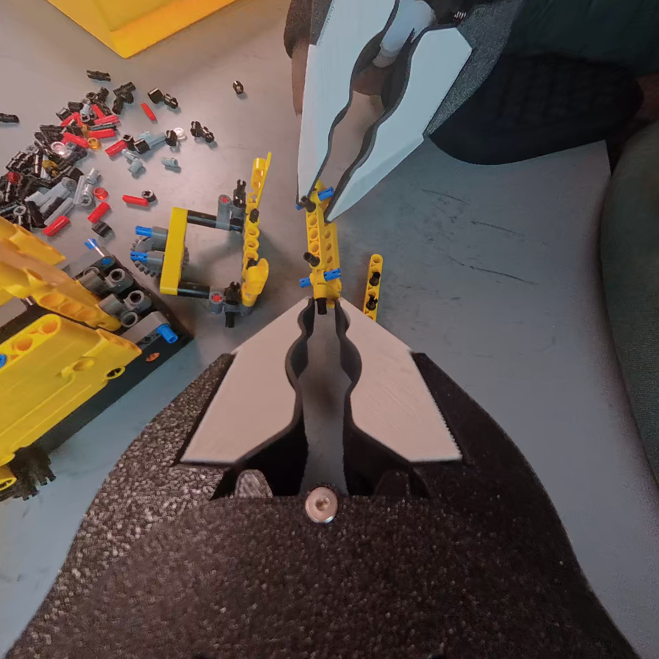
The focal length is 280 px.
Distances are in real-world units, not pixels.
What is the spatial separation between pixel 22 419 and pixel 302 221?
16.8 centimetres

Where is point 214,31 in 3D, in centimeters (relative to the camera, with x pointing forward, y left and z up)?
(24.9, 10.4, 26.8)

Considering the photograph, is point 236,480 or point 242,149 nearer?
point 236,480

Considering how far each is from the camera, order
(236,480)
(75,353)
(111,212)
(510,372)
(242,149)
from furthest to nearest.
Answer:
(242,149)
(111,212)
(510,372)
(75,353)
(236,480)

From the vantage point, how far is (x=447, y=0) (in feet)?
0.406

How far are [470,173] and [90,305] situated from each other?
252mm

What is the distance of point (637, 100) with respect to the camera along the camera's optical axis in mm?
219

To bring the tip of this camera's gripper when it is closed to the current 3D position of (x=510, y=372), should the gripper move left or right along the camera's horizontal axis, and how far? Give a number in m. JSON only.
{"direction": "right", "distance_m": 0.107}

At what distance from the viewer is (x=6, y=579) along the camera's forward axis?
0.123 metres

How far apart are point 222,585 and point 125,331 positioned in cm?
13.0

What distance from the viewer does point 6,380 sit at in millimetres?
85

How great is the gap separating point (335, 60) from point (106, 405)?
20.0cm

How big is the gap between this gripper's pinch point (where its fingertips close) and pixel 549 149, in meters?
0.221

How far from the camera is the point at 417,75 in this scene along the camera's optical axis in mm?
132

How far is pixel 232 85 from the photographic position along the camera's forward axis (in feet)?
0.749

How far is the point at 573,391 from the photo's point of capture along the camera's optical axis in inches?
6.33

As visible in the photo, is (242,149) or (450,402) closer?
(450,402)

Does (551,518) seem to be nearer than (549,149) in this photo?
Yes

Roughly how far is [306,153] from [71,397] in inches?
5.93

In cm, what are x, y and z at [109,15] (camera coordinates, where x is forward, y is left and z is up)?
(19.6, 15.6, 22.2)

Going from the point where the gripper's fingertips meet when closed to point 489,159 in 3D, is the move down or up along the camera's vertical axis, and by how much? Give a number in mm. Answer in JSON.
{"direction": "up", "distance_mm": 114}

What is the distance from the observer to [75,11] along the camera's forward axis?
221mm

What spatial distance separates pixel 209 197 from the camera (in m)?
0.193

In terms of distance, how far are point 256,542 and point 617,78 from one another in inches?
14.96

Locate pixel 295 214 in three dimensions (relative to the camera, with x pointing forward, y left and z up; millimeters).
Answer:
(192, 24, 80)

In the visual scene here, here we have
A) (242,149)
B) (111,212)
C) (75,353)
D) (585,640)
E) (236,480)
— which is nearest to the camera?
(585,640)

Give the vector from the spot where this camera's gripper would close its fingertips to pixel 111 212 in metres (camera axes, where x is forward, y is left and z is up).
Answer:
(0.033, 0.146, 0.064)
